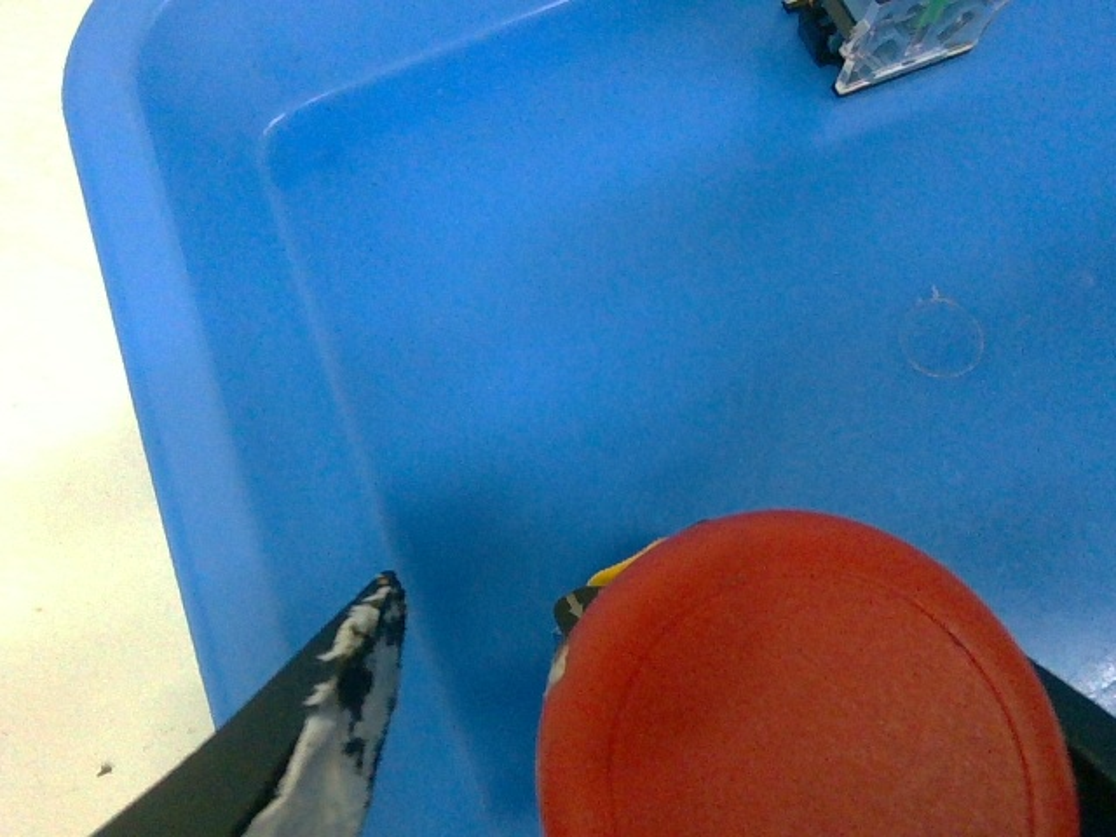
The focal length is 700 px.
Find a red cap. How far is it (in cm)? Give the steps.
Location: (802, 680)
Opposite edges: (565, 673), (1036, 673)
Span in pixels = 1036 - 565 = 471 px
Real span: about 3.8 cm
Distance from the camera = focal length * real span / span in pixels = 700 * 3.8 / 471 = 5.6 cm
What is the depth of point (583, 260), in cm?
14.4
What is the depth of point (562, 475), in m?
0.132
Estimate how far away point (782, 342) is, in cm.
13.6
